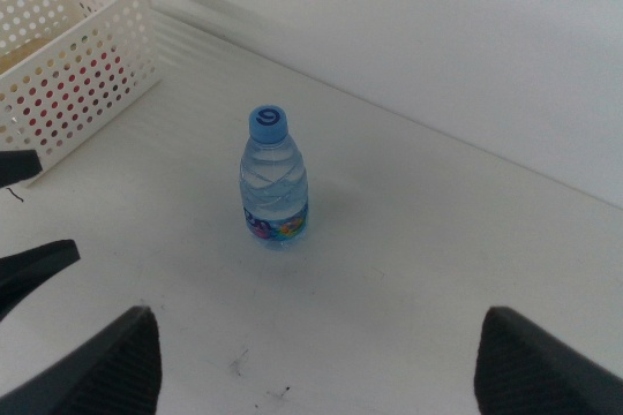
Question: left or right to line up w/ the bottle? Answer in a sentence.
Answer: It's left for the bottle.

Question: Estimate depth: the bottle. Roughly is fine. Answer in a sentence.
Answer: I'd estimate 456mm.

